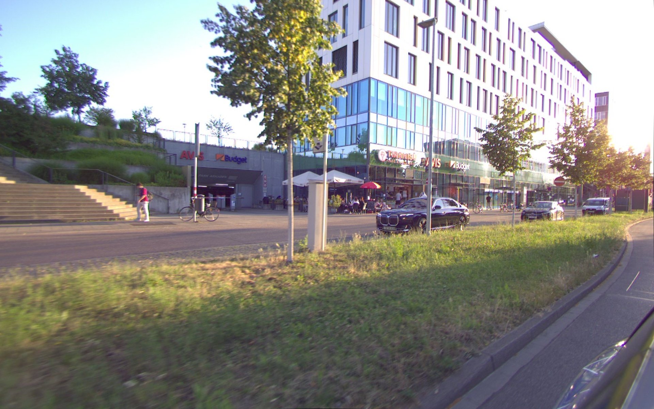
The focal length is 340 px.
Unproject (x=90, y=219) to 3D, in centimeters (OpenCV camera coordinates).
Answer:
(-993, 77, 1448)

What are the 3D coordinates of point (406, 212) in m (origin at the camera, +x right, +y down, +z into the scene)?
(3.21, 0.45, 12.95)

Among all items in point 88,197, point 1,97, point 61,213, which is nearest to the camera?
point 61,213

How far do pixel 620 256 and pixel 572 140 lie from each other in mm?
15618

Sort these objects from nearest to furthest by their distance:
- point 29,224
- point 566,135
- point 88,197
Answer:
point 29,224 → point 88,197 → point 566,135

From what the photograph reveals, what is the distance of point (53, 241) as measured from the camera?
9.75m

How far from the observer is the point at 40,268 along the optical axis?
256 inches

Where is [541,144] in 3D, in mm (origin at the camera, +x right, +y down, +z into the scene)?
(8364, -2079, 12934)

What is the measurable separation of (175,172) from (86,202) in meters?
7.24

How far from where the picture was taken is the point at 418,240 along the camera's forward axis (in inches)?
344

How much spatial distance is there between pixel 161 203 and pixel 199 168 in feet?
35.9

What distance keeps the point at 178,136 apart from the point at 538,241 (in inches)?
1334

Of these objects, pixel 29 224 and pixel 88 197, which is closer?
pixel 29 224

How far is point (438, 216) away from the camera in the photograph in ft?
45.3

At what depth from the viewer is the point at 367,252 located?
785 cm

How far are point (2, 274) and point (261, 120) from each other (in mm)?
5224

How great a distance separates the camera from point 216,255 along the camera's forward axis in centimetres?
785

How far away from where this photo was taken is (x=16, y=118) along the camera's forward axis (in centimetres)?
1846

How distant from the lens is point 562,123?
21.5m

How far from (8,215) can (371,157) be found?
2214cm

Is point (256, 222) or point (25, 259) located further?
point (256, 222)

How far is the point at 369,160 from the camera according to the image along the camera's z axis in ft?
90.3

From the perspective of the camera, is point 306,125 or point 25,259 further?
point 25,259
